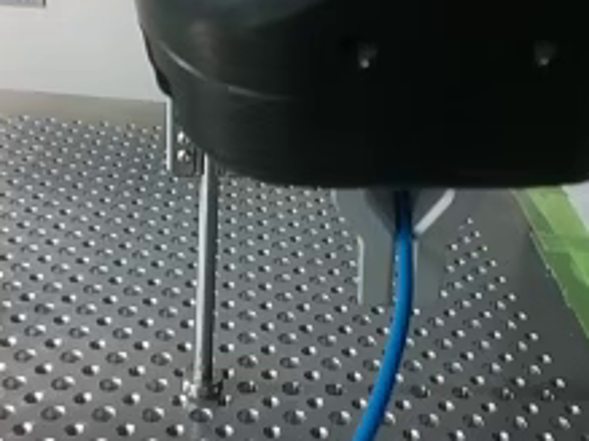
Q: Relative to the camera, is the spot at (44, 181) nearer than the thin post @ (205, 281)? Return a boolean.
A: False
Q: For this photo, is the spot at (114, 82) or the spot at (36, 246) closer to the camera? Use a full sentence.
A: Of the spot at (114, 82) and the spot at (36, 246), the camera is closer to the spot at (36, 246).
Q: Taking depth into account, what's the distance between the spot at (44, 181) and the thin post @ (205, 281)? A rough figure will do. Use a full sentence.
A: The distance from the spot at (44, 181) to the thin post @ (205, 281) is 25 centimetres.
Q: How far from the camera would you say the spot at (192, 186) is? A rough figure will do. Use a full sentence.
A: The spot at (192, 186) sits 56 centimetres from the camera.
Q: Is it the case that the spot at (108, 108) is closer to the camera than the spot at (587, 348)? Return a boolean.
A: False
